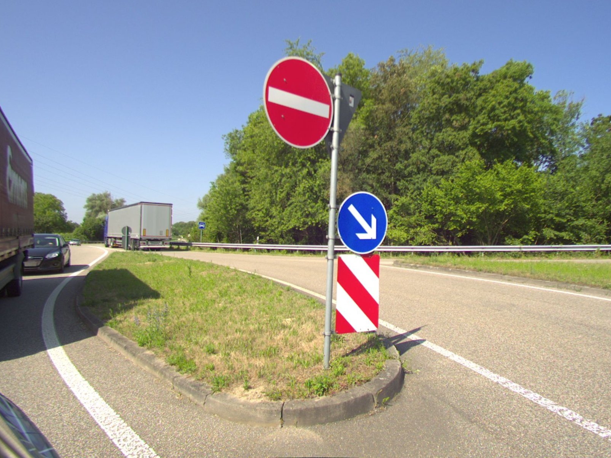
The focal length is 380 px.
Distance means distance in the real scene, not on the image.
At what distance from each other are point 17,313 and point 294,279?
662cm

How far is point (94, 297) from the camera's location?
8.16m

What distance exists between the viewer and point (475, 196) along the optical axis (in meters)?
26.7

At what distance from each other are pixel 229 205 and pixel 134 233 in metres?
10.8

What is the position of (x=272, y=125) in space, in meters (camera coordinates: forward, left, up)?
(2.99, 0.26, 0.79)

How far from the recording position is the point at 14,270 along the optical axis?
29.2 ft

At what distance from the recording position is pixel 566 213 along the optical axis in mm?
26300

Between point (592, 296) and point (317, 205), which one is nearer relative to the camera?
point (592, 296)

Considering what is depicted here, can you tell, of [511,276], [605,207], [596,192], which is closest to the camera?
[511,276]

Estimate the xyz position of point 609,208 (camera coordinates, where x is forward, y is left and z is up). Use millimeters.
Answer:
(25869, -21194, 1402)

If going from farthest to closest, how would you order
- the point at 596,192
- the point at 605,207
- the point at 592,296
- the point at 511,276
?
the point at 596,192
the point at 605,207
the point at 511,276
the point at 592,296

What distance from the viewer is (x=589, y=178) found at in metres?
30.9

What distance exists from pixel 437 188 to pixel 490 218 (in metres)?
5.66

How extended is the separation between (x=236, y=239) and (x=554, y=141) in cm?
3748

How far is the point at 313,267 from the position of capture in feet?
52.4

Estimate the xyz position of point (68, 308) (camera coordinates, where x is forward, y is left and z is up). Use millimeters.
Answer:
(7711, 4680, -1530)

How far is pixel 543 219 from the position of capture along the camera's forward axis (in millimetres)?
26945

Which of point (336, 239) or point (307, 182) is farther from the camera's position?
point (336, 239)

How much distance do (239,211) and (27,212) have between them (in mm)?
29840

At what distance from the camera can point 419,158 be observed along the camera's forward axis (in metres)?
31.9

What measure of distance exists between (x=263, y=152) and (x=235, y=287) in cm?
2690

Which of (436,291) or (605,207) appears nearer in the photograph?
(436,291)

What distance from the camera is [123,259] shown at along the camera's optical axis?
19.7 meters
